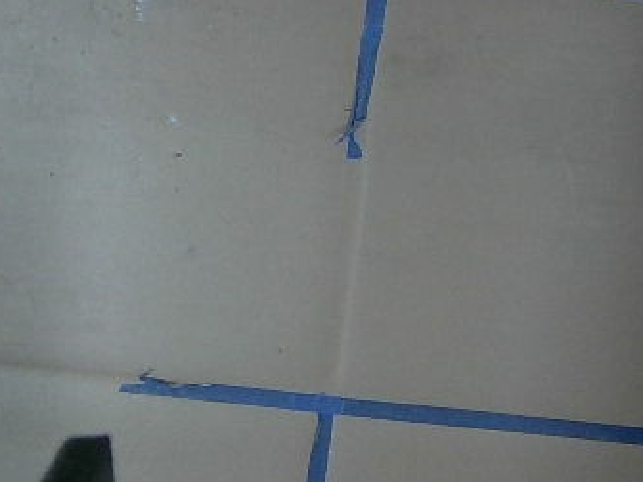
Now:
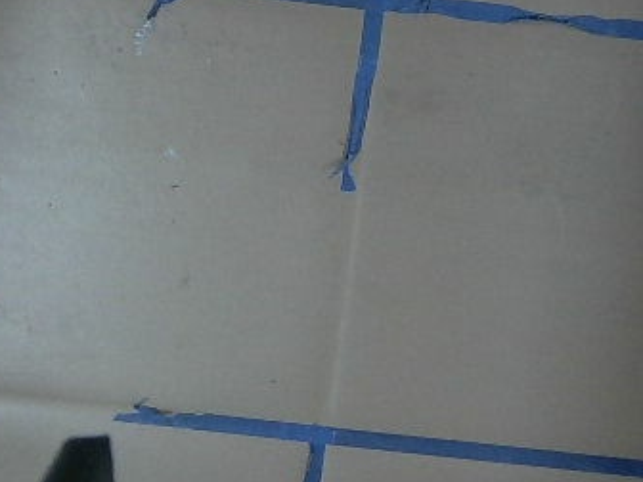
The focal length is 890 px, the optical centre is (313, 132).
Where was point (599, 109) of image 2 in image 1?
[610, 73]
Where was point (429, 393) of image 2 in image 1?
[438, 362]
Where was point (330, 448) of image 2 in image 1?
[338, 418]
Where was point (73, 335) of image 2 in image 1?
[77, 306]
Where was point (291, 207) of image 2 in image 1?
[297, 175]
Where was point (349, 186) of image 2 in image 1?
[355, 153]
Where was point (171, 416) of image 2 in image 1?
[177, 386]
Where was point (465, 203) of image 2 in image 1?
[474, 170]
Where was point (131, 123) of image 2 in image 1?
[132, 90]
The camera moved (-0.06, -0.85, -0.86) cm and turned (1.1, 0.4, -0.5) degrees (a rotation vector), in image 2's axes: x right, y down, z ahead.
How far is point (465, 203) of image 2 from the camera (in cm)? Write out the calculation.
Match in image 1: (474, 170)
Lens distortion: small
Without the rotation = (474, 170) rotated by (-1.1, -0.4, 0.5) degrees = (467, 188)
Parallax in y = 188 − 203 = -15 px
Pixels from centre = 188 − 132 = 56 px
Depth = (focal length × move down − pixels from centre × move ahead) / parallax = (890 × (-0.85) − 56 × (-0.86)) / (-15) = (-756.5 − (-48.16)) / (-15) = -708.34 / (-15) = 47.2 cm
